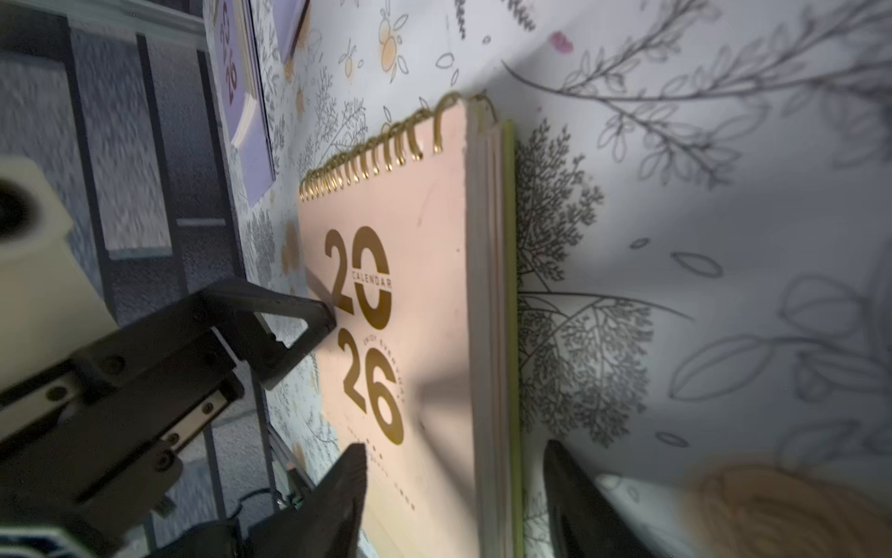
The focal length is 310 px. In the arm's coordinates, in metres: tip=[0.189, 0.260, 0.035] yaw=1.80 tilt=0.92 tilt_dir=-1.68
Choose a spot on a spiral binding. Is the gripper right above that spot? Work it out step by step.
Spiral binding: at (339, 173)
Going straight down, the gripper lands at: (452, 459)
Gap right in the image ≈ -0.072 m
Gap up in the image ≈ 0.084 m
Image right, in the arm's axes = (cos(yaw), sin(yaw)) = (cos(1.80), sin(1.80)) = (-0.227, 0.974)
Image up, in the arm's axes = (-sin(yaw), cos(yaw)) = (-0.974, -0.227)
Move = gap right × image right + gap up × image up = -0.072 × (-0.227, 0.974) + 0.084 × (-0.974, -0.227) = (-0.065, -0.089) m
Goal = tip + move = (0.189, 0.260) + (-0.065, -0.089) = (0.124, 0.171) m
Distance to move = √((-0.065)² + (-0.089)²) = 0.110 m
Lined up (within 0.02 m)? 0.110 ≥ 0.02, so no
